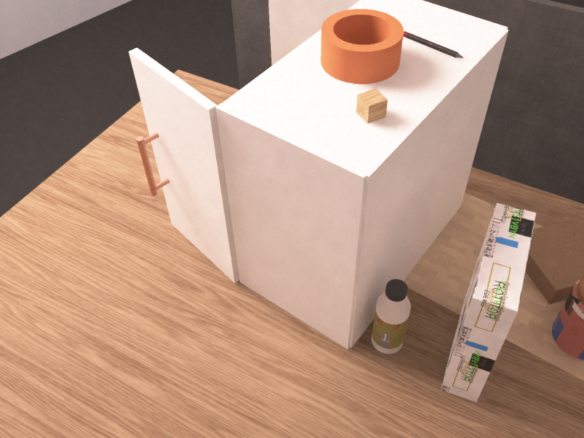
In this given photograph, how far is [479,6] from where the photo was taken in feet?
4.104

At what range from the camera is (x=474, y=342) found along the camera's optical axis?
0.769m

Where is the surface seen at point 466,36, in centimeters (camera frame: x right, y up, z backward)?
(24.8, 25.9, -85.4)

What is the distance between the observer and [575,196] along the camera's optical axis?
143.7 centimetres

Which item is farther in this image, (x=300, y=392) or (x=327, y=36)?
(x=300, y=392)

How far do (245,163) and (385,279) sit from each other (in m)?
0.290

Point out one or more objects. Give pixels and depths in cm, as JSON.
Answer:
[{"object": "pen", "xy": [432, 44], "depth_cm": 82.9}, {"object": "box", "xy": [557, 258], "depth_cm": 99.3}]

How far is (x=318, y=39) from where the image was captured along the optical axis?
858 mm

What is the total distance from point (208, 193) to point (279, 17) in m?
0.370

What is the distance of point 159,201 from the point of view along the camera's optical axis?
3.793ft

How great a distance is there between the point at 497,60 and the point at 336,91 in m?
0.283

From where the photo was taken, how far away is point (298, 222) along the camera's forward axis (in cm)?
79.6

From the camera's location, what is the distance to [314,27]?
41.24 inches

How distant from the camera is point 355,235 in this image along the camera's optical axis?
2.418 ft

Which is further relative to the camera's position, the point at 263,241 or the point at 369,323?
the point at 369,323

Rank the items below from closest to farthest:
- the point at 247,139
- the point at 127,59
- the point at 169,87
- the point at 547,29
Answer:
1. the point at 247,139
2. the point at 169,87
3. the point at 547,29
4. the point at 127,59

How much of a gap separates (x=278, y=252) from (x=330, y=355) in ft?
0.607

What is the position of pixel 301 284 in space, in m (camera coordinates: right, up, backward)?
(0.015, -0.097, -0.894)
